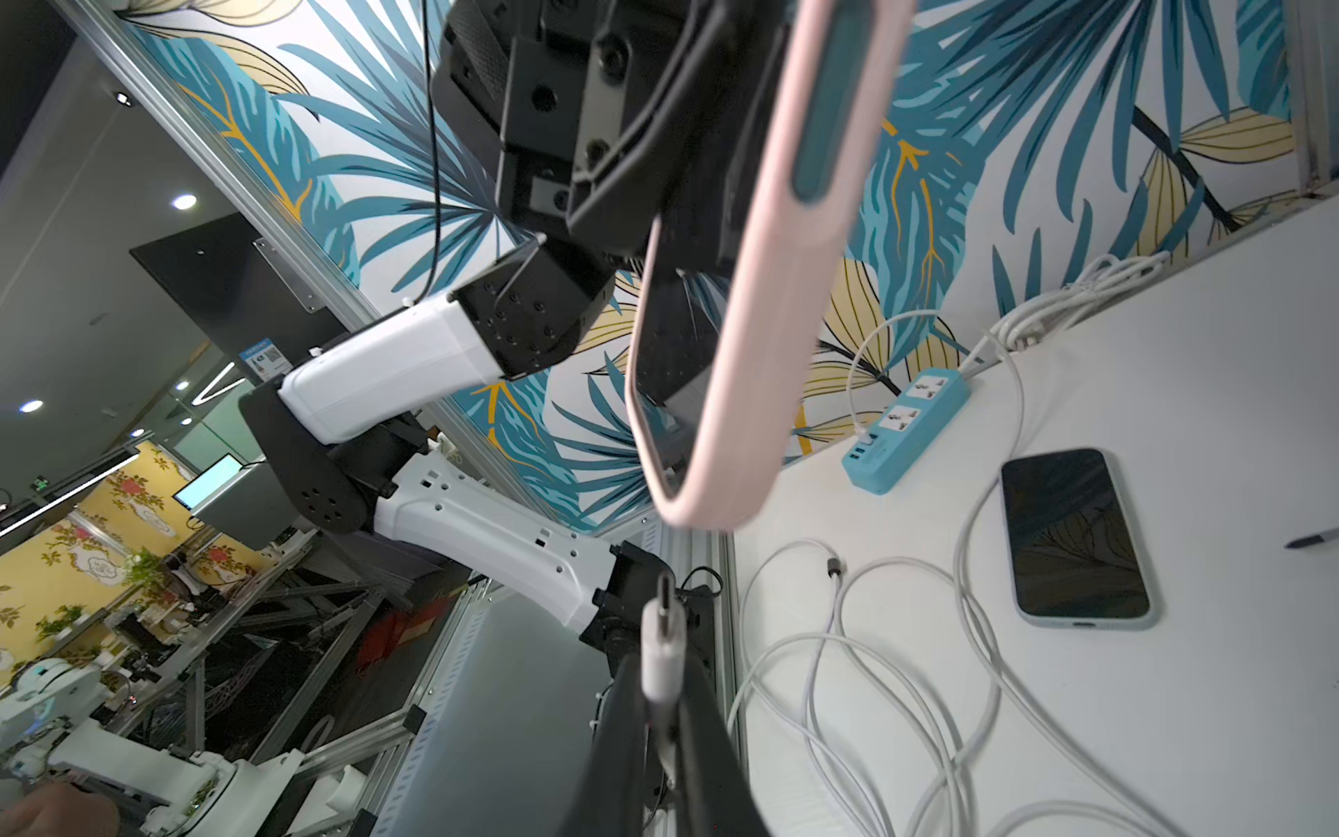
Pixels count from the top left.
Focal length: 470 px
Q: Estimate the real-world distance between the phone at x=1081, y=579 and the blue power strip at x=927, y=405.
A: Around 0.217 m, point to point.
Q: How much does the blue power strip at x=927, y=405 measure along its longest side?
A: Around 0.165 m, longest side.
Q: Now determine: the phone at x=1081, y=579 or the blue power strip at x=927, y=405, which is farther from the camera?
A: It's the blue power strip.
